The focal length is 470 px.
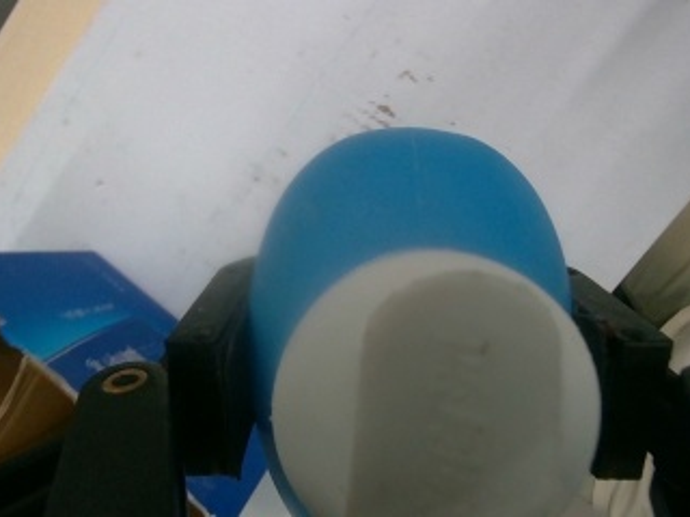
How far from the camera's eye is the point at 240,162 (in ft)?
1.337

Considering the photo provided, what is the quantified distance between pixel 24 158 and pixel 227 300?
459 millimetres

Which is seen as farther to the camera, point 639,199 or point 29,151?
point 29,151

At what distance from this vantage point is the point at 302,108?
398 millimetres

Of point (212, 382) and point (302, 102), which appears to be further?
point (302, 102)

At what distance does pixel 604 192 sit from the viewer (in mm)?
373

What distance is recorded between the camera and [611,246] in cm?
37.5

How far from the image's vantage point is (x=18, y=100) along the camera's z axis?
1.422 ft

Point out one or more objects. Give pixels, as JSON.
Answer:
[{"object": "bottle", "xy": [410, 259]}]

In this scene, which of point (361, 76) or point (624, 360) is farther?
point (361, 76)

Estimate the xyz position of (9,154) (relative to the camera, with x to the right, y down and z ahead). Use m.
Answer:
(-0.316, -0.099, 0.438)

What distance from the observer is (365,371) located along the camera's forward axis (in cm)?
5.9

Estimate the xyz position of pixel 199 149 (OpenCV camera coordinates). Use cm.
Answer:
(-12.8, -9.6, 41.2)

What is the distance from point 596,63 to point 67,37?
45.8cm

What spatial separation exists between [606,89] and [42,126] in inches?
19.46

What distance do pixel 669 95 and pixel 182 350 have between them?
429 millimetres

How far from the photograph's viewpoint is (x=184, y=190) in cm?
41.5

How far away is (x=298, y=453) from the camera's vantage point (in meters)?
0.061
